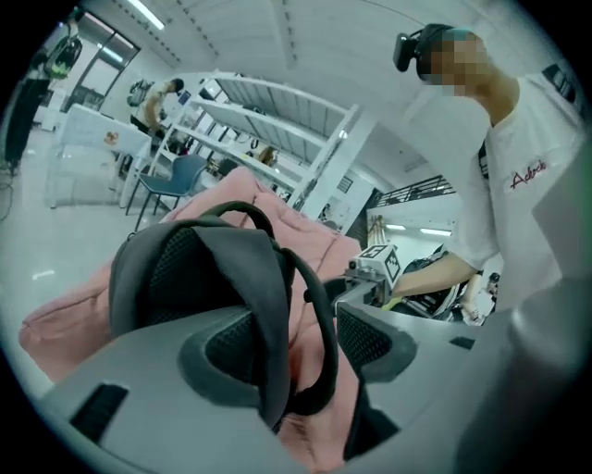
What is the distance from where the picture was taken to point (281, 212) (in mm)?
536

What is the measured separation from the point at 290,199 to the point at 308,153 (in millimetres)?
717

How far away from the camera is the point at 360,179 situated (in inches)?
288.43

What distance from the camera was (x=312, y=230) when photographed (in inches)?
22.43

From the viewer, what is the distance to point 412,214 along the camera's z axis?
149.09 inches

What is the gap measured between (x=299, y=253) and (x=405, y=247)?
232.84 inches

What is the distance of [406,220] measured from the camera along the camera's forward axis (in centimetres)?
458.2

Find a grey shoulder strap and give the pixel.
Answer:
(264, 296)

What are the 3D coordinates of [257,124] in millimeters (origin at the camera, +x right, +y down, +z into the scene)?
(-467, -1249, 1299)

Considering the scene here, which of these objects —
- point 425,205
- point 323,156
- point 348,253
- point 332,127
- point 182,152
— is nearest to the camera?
point 348,253

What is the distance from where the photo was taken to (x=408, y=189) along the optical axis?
4.55m

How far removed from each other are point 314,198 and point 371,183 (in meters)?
7.27

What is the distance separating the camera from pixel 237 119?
1350 mm

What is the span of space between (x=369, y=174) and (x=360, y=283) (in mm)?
8736

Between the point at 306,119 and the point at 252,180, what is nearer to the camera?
the point at 252,180

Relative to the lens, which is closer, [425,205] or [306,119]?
[306,119]

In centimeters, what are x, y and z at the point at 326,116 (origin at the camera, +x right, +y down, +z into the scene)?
(29.6, -127.2, 121.2)

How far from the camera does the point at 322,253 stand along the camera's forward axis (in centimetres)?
56.9
